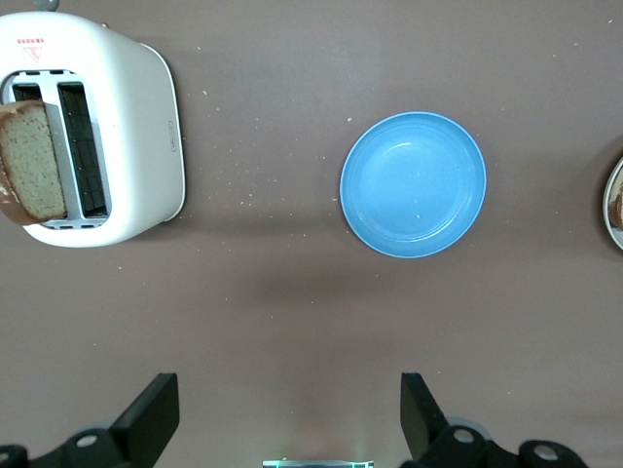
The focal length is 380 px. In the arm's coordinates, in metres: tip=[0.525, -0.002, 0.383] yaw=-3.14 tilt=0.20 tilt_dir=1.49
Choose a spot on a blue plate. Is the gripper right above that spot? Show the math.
Blue plate: at (414, 175)
Spot straight below the gripper: (311, 202)
Gap right in the image: about 0.143 m
Gap up in the image: about 0.038 m
Image right, in the arm's axes = (cos(yaw), sin(yaw)) = (cos(-3.14), sin(-3.14)) = (-1.000, -0.002)
Image up, in the arm's axes = (-sin(yaw), cos(yaw)) = (0.002, -1.000)
Move = gap right * image right + gap up * image up = 0.143 * (-1.000, -0.002) + 0.038 * (0.002, -1.000) = (-0.143, -0.038) m
New position = tip + move = (0.525, -0.002) + (-0.143, -0.038) = (0.382, -0.040) m
Length of the move = sqrt((-0.143)^2 + (-0.038)^2) = 0.148 m
Lined up (within 0.02 m)? 0.148 >= 0.02, so no
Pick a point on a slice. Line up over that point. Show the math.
Slice: at (31, 190)
Spot straight below the gripper: (311, 202)
Gap right in the image: about -0.244 m
Gap up in the image: about 0.056 m
Image right, in the arm's axes = (cos(yaw), sin(yaw)) = (cos(-3.14), sin(-3.14)) = (-1.000, -0.002)
Image up, in the arm's axes = (-sin(yaw), cos(yaw)) = (0.002, -1.000)
Move = gap right * image right + gap up * image up = -0.244 * (-1.000, -0.002) + 0.056 * (0.002, -1.000) = (0.244, -0.056) m
New position = tip + move = (0.525, -0.002) + (0.244, -0.056) = (0.769, -0.058) m
Length of the move = sqrt(0.244^2 + (-0.056)^2) = 0.250 m
Lined up to begin with (within 0.02 m)? 0.250 >= 0.02, so no
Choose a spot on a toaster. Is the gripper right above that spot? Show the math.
Toaster: at (104, 87)
Spot straight below the gripper: (311, 202)
Gap right in the image: about -0.188 m
Gap up in the image: about 0.145 m
Image right, in the arm's axes = (cos(yaw), sin(yaw)) = (cos(-3.14), sin(-3.14)) = (-1.000, -0.002)
Image up, in the arm's axes = (-sin(yaw), cos(yaw)) = (0.002, -1.000)
Move = gap right * image right + gap up * image up = -0.188 * (-1.000, -0.002) + 0.145 * (0.002, -1.000) = (0.188, -0.145) m
New position = tip + move = (0.525, -0.002) + (0.188, -0.145) = (0.713, -0.147) m
Length of the move = sqrt(0.188^2 + (-0.145)^2) = 0.237 m
Lined up (within 0.02 m)? 0.237 >= 0.02, so no
